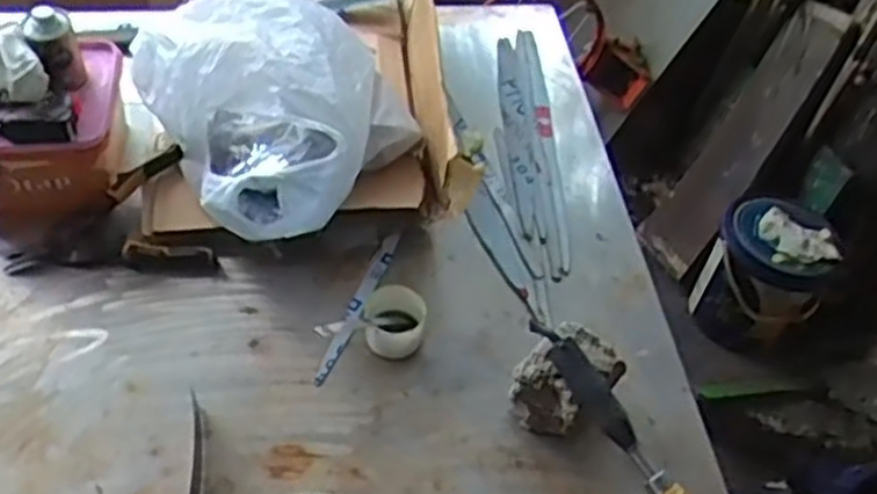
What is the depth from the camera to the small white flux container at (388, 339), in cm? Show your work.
Opposite edges: (395, 284), (395, 359)
Actual span across the line of sight ≈ 8.3 cm
Apparent span = 359 - 284 = 75 px
Focal length ≈ 870 px
Depth = focal length × actual span / apparent span = 870 × 8.3 / 75 = 96.3 cm
